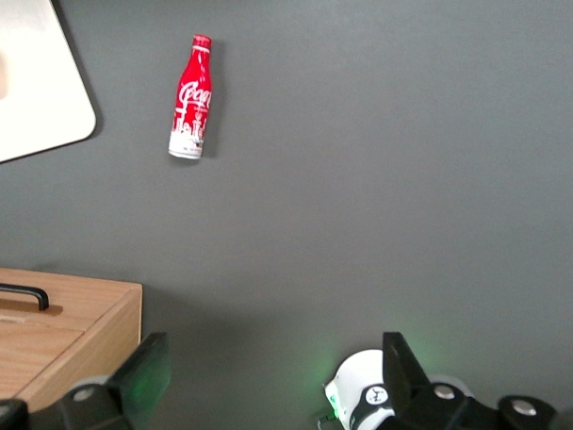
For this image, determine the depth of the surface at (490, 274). 67.6 centimetres
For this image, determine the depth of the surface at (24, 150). 61.5 centimetres
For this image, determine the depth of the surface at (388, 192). 63.9 centimetres
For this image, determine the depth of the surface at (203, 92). 56.1 centimetres
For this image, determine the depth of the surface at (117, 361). 60.4 centimetres
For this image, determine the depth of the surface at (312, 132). 61.4 centimetres
